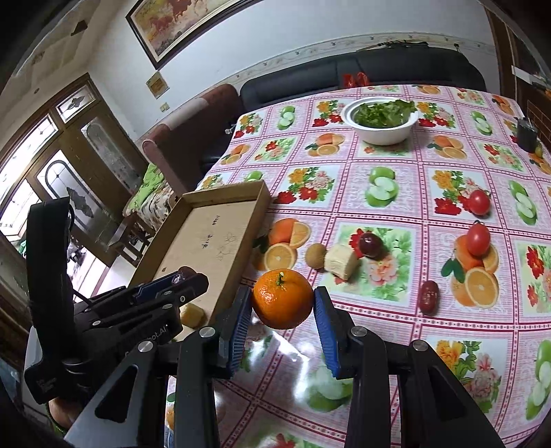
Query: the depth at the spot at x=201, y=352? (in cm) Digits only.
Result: 6.5
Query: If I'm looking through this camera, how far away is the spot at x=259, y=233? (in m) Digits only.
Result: 0.310
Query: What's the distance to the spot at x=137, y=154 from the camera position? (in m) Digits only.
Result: 2.589
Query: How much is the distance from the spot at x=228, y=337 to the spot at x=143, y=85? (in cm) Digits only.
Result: 297.5
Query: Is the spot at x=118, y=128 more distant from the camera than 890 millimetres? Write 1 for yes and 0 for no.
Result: 1
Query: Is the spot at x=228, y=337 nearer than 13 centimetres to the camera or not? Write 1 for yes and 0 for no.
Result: 1
